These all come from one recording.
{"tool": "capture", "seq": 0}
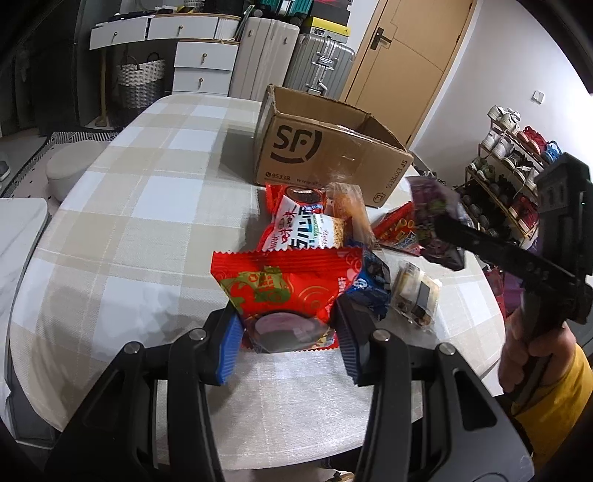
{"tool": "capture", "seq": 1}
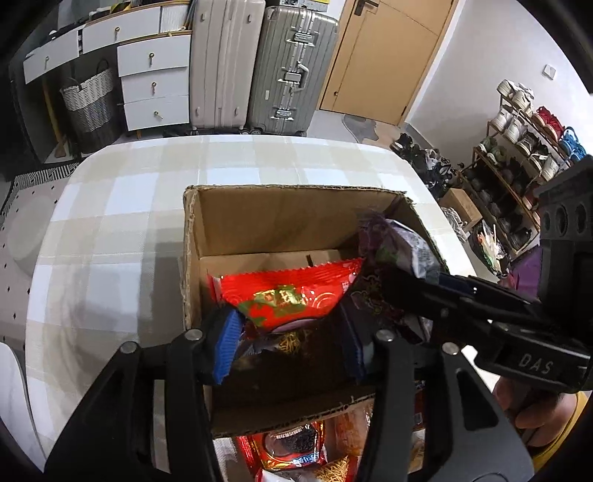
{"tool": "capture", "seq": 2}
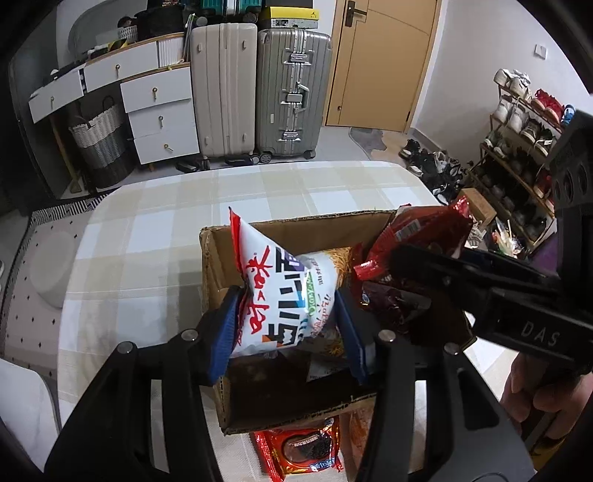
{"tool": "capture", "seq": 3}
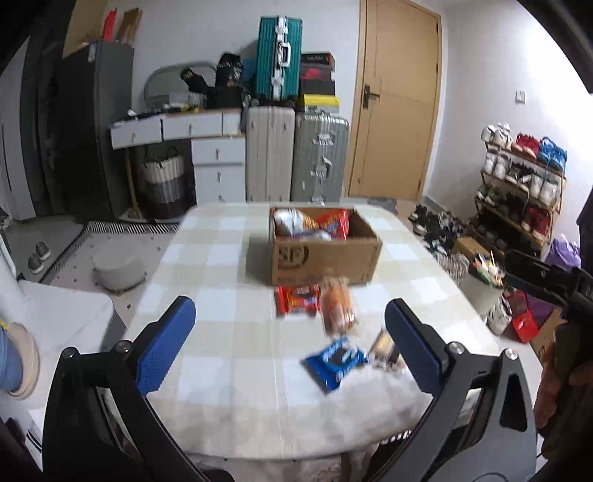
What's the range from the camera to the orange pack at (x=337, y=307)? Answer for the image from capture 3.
41.8 cm

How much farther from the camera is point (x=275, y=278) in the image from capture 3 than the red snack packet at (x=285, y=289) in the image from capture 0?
41.2 cm

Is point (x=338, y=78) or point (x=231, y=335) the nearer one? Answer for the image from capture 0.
point (x=231, y=335)

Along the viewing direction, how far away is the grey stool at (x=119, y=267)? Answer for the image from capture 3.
94.8 cm

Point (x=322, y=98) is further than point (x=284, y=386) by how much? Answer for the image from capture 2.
92.5 cm

